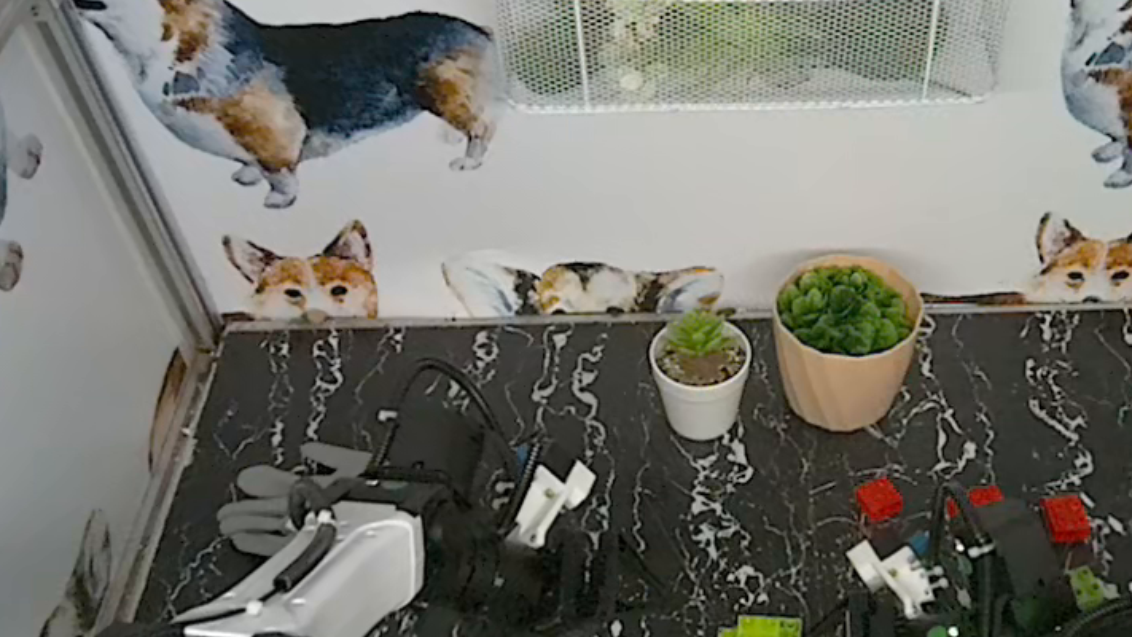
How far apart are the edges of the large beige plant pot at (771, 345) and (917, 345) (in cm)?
13.1
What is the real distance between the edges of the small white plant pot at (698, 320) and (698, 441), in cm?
12.4
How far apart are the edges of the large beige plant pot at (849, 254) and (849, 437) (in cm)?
17.2
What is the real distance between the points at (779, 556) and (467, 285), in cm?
46.5
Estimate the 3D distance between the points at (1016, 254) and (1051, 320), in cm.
7.9
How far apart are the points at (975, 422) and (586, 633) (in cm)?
45.1
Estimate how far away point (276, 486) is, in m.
1.10
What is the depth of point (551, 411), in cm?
116.8
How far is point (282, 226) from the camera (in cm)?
118.7
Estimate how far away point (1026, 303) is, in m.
1.29
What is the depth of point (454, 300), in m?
1.27
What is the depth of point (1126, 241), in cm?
123.6
